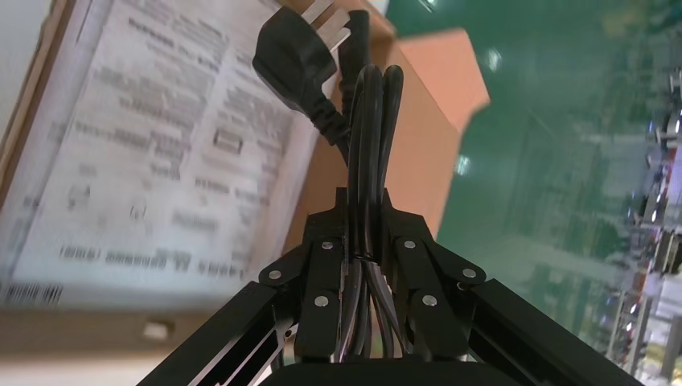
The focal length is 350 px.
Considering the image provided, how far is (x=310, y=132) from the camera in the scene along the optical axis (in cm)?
28.4

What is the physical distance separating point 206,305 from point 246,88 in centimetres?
15.3

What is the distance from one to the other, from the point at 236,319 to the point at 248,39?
208mm

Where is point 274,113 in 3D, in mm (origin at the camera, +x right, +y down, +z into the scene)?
(-51, -62, 260)

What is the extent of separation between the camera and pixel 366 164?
0.428 ft

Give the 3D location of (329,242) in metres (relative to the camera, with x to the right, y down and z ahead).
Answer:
(-0.005, 0.015, 0.115)

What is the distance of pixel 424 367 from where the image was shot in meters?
0.07

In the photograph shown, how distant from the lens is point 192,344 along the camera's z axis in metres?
0.08

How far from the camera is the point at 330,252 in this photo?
0.361ft

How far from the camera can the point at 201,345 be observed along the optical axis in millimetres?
77

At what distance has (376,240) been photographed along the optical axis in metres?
0.13

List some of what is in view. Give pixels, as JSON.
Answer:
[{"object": "bundled black power cable", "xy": [370, 120]}]

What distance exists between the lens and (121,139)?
0.639ft
